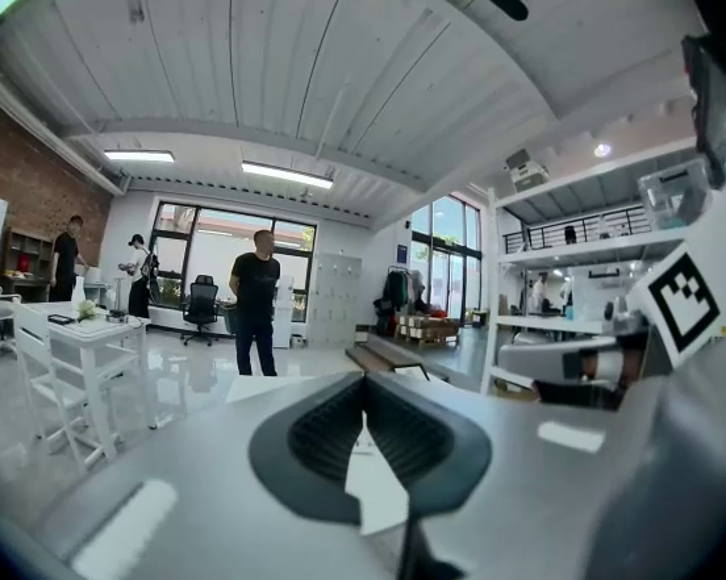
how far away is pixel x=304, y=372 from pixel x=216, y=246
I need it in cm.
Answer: 303.7cm.
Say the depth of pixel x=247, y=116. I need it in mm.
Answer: 1492mm.
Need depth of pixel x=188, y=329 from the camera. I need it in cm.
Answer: 298.5cm.
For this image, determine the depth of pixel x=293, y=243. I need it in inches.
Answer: 157.6in.
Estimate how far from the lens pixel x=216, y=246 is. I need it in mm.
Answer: 3369mm.
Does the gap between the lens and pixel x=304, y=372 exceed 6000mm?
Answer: Nope.
